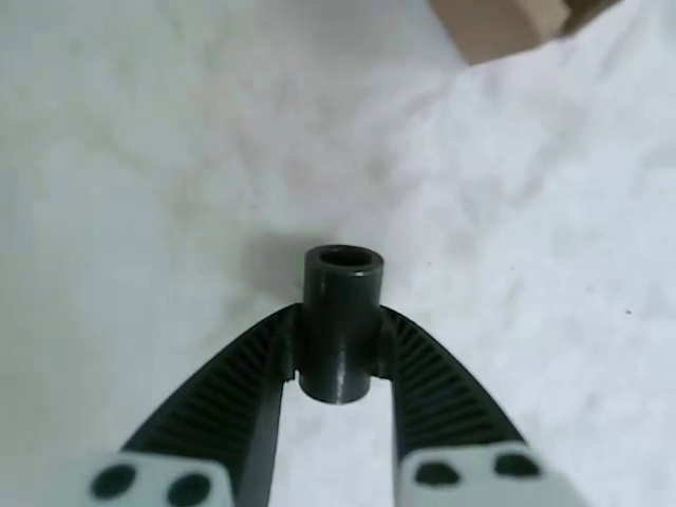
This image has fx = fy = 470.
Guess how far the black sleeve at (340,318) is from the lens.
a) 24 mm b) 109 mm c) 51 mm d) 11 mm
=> b
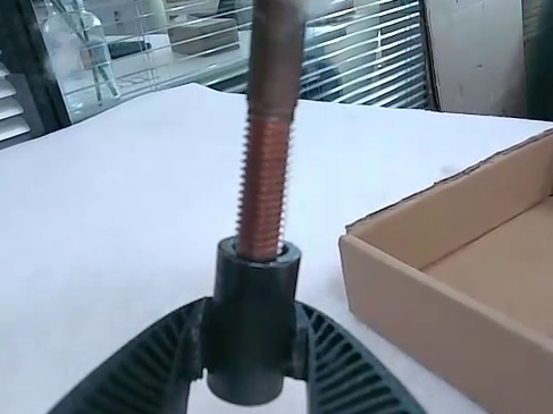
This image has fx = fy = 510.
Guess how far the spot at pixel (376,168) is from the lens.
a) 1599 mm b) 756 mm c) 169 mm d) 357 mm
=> d
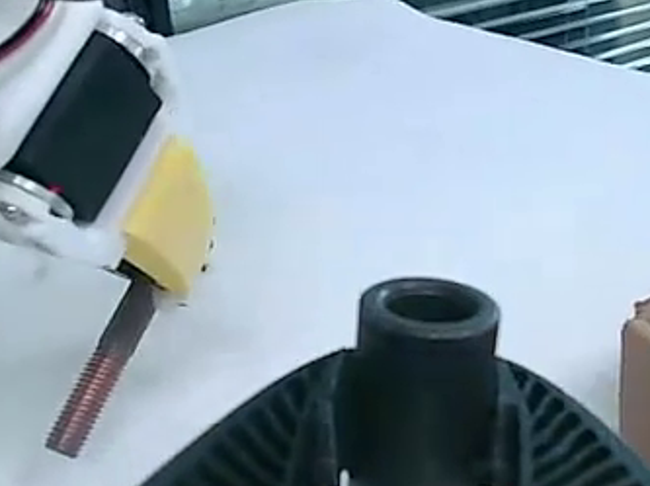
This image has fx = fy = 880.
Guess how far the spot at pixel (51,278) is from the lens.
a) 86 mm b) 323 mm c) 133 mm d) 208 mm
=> b
